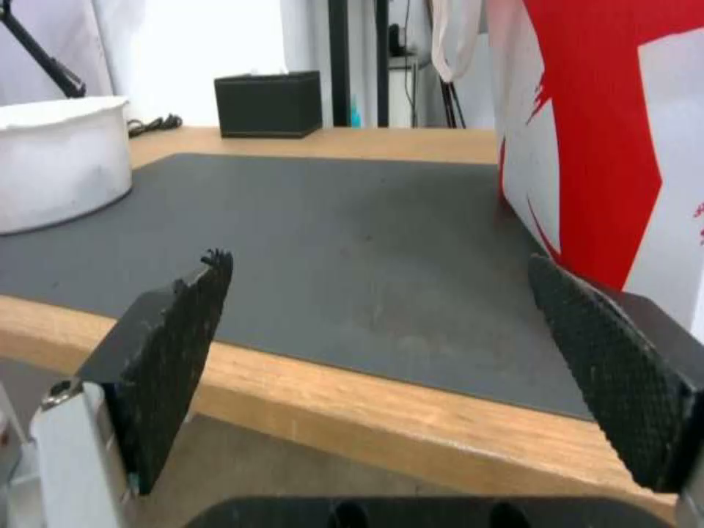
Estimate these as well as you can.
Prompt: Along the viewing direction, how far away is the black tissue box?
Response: 76 cm

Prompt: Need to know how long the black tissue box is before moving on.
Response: 23 cm

